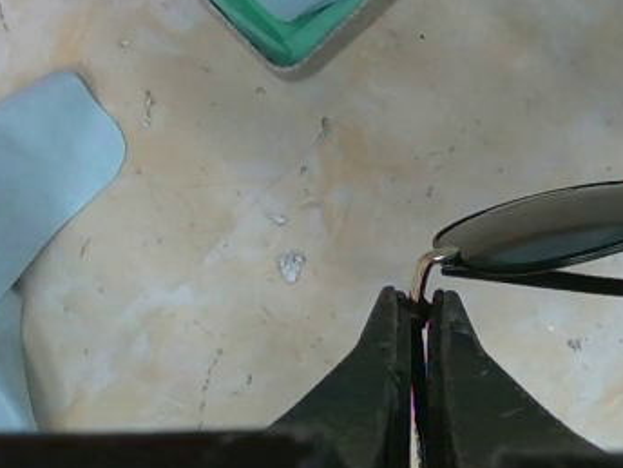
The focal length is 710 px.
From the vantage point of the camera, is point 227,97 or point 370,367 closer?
point 370,367

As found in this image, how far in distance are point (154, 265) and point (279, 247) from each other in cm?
3.8

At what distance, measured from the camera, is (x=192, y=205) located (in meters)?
0.22

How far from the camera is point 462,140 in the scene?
21.4 centimetres

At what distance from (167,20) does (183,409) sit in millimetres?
118

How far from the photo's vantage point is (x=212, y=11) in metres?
0.22

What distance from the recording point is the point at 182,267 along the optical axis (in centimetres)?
22.1

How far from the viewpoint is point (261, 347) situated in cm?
21.8

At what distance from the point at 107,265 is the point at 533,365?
5.20 inches

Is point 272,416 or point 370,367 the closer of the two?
point 370,367

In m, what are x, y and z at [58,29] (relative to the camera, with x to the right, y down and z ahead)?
(-0.076, -0.062, 0.227)

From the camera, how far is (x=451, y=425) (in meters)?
0.08

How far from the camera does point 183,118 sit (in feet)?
0.73

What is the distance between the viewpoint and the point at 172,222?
222 mm

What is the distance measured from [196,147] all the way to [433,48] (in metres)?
0.08

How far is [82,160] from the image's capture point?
0.22 m

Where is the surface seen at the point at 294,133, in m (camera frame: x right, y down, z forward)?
(-0.005, -0.031, 0.219)

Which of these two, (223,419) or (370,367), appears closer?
(370,367)

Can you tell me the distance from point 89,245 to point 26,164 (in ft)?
0.10

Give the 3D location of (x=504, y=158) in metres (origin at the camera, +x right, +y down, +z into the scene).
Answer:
(0.060, -0.023, 0.213)

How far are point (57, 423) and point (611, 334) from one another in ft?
0.55
